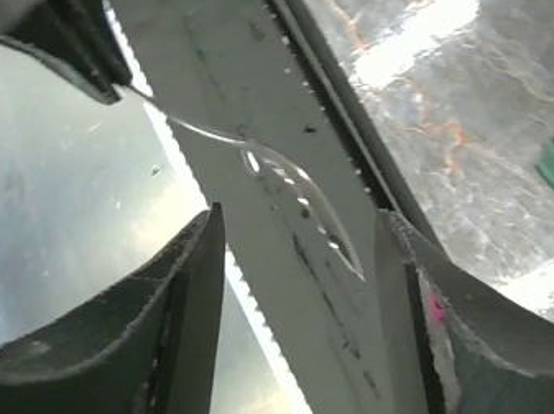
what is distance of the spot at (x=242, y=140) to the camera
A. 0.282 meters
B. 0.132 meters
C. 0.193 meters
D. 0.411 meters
D. 0.411 meters
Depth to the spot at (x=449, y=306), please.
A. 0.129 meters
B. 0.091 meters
B. 0.091 meters
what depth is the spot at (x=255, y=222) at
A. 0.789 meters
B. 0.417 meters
B. 0.417 meters
